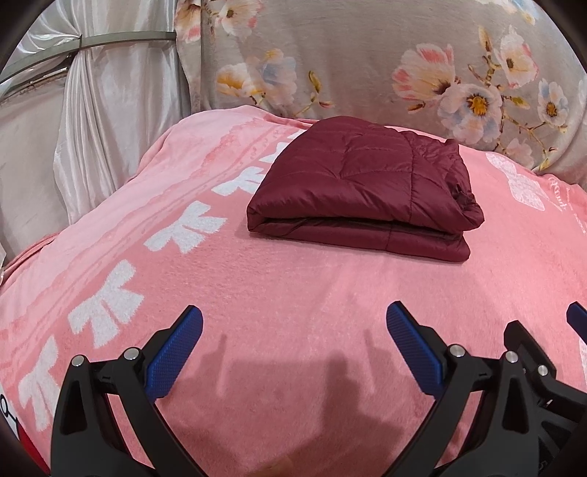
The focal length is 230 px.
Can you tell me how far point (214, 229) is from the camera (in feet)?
0.873

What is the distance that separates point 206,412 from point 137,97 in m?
0.704

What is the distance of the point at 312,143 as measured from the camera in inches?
10.86

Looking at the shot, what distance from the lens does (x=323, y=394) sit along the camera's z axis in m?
0.112

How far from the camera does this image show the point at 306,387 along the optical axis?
117 mm

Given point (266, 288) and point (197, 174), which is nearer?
point (266, 288)

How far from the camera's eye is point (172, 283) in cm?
19.8

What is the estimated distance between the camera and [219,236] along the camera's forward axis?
254 mm

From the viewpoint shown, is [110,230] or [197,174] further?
[197,174]

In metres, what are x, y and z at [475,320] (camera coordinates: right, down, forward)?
(0.151, 0.068, 0.131)

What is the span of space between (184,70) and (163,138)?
22.2 centimetres

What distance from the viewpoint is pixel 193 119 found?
571 mm

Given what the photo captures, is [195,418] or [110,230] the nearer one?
[195,418]

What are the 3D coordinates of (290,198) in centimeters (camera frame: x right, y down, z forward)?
(-0.2, -3.7, 20.9)

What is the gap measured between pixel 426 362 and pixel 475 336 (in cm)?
11.4

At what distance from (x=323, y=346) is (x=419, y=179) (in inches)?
6.55

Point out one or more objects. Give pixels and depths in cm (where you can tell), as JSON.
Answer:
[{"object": "grey floral cloth", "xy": [404, 55]}, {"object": "dark red quilted jacket", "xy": [363, 187], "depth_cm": 19.0}, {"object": "pink blanket", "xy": [294, 294], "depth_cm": 18.0}]

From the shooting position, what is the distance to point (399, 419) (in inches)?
3.58
